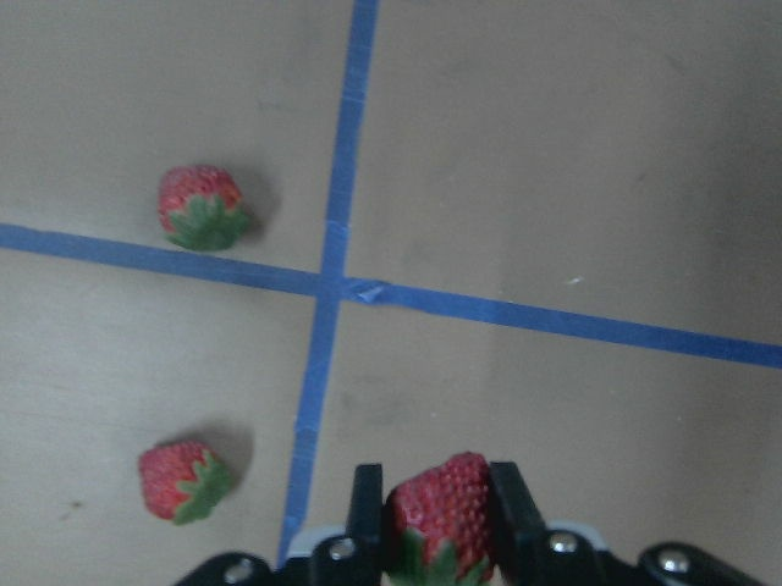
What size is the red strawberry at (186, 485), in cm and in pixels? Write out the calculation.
Real span ~ 3.0 cm
Edges: (178, 444), (193, 520)
Apparent span = sqrt((193 - 178)**2 + (520 - 444)**2) = 77 px
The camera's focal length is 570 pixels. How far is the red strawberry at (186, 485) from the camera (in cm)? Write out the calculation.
Depth = focal length * real span / apparent span = 570 * 3.0 / 77 = 22.2 cm
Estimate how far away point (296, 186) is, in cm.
23.3
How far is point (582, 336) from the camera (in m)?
0.245
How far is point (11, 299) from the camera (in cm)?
23.2
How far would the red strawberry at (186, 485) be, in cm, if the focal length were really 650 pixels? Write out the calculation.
Depth = focal length * real span / apparent span = 650 * 3.0 / 77 = 25.3 cm
